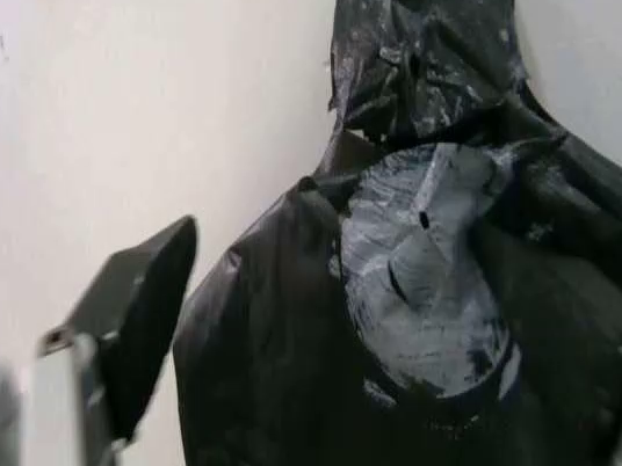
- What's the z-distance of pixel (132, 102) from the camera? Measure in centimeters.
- approx. 25.3 centimeters
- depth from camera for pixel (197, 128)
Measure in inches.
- approx. 9.2 inches
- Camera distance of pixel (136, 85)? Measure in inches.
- approx. 9.8 inches
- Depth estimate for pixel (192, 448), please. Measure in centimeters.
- approx. 21.3 centimeters
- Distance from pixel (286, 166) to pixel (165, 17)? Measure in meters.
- approx. 0.103 meters
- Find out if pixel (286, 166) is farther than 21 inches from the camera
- no
